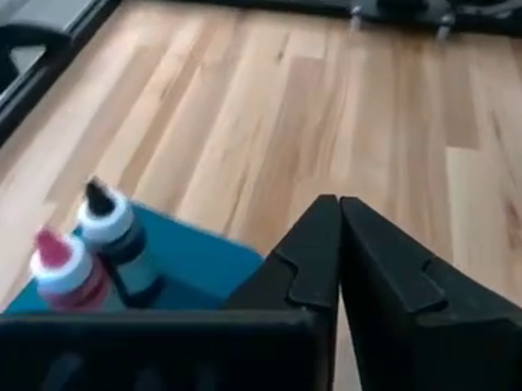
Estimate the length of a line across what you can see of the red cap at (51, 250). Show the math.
Real span ≈ 2.1 cm
Endpoints: (36, 235), (64, 263)
Apparent span = √((64 - 36)² + (263 - 235)²) = 40 px
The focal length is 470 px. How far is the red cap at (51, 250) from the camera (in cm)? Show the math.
Distance from the camera = focal length · real span / apparent span = 470 · 2.1 / 40 = 24.7 cm
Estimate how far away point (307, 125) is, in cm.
45.6
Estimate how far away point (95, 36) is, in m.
0.55
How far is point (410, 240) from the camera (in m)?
0.08
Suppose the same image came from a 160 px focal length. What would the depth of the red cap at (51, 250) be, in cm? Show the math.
Distance from the camera = focal length · real span / apparent span = 160 · 2.1 / 40 = 8.4 cm
